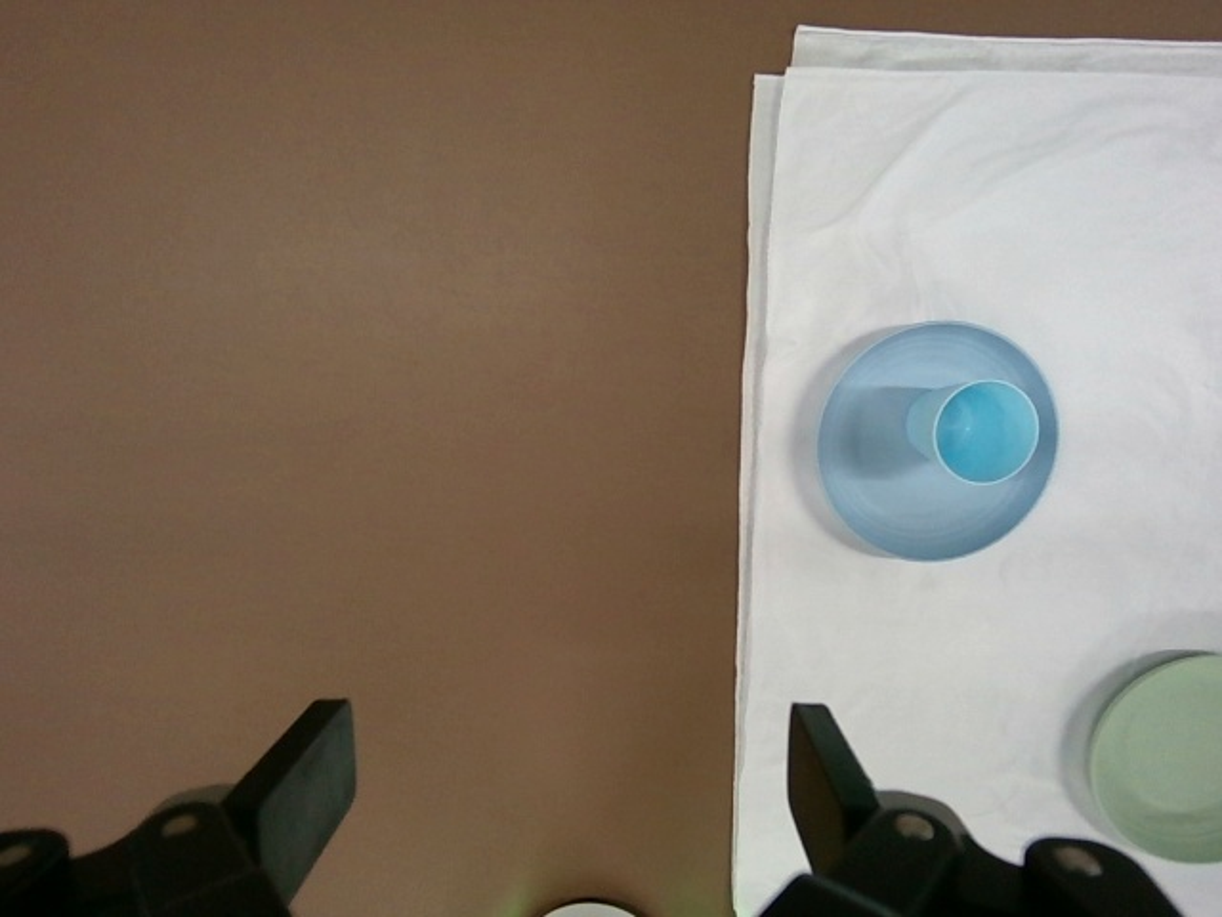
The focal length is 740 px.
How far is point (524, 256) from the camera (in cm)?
60.2
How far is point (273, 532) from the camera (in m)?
0.631
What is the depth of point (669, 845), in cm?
66.3
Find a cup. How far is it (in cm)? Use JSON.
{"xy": [978, 428], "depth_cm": 58.4}
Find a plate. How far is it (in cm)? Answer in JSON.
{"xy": [905, 507], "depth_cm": 62.1}
